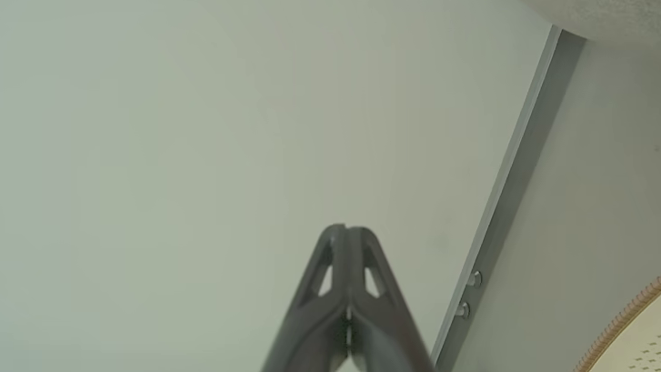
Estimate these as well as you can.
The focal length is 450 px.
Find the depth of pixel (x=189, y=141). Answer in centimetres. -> Looks like 74.0 centimetres.
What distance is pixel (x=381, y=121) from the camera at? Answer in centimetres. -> Estimated at 74.8 centimetres.
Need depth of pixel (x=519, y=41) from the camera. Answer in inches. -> It's 27.9 inches away.
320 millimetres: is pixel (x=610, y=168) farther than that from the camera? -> yes
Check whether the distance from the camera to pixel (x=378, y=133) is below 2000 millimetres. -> yes
